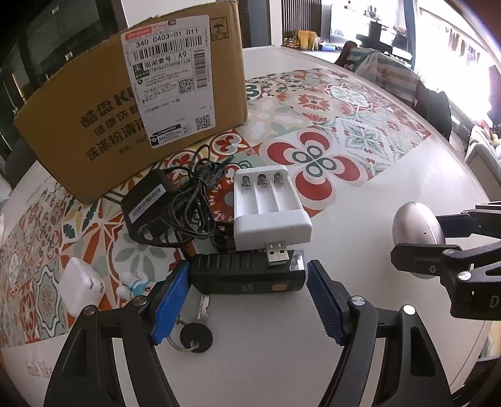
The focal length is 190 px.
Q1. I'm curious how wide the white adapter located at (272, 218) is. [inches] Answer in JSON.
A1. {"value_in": 1.8}

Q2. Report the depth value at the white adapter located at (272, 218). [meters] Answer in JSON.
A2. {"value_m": 0.113}

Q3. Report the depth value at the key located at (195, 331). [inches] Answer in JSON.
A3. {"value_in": 4.3}

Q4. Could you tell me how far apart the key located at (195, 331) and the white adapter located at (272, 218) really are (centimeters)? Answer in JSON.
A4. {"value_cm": 9.1}

